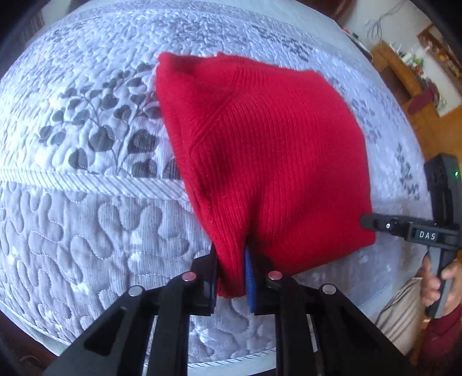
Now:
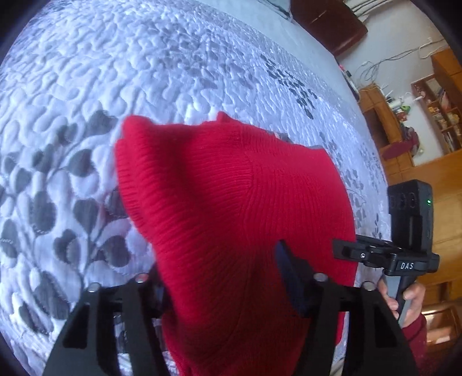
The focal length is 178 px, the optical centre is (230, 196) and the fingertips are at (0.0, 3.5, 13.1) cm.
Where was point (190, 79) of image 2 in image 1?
[197, 44]
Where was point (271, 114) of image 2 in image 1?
[264, 58]
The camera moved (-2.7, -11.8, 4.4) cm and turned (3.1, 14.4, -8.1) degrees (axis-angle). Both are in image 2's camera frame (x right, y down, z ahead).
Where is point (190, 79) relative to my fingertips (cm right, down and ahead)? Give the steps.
Match in image 1: (197, 44)
Lens distortion: too large to triangulate
Estimated depth ≈ 16.2 cm
Right of the camera ≈ -4.5 cm
Down from the camera ≈ -13.0 cm
Offset = (right, down, depth) - fingertips = (-4.5, -13.0, 16.2) - (0.0, 3.5, 13.1) = (-4.5, -16.5, 3.1) cm
Between the fingers? no
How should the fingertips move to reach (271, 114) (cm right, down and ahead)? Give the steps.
Match in image 1: (264, 58)
Lens distortion: too large to triangulate
Estimated depth ≈ 23.3 cm
Right of the camera ≈ 6.0 cm
Down from the camera ≈ -11.8 cm
Offset = (right, down, depth) - fingertips = (6.0, -11.8, 23.3) - (0.0, 3.5, 13.1) = (6.0, -15.3, 10.2) cm
Between the fingers? no
